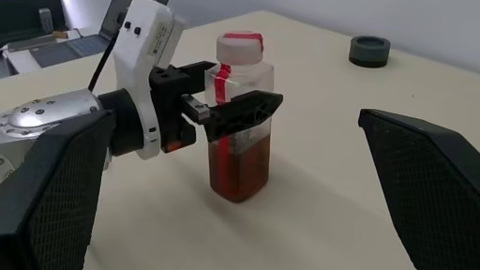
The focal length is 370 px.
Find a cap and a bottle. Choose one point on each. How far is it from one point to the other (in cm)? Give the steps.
Cap: pixel (238, 47), depth ≈ 28.6 cm
Bottle: pixel (238, 157), depth ≈ 32.4 cm
Offset across the image ≈ 9.2 cm
Depth offset = 32.4 − 28.6 = 3.8 cm
Distance = √(offset across the image² + depth offset²) = √(9.2² + 3.8²) = 10.0 cm
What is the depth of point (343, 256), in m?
0.292
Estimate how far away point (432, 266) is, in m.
0.072
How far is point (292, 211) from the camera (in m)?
0.336
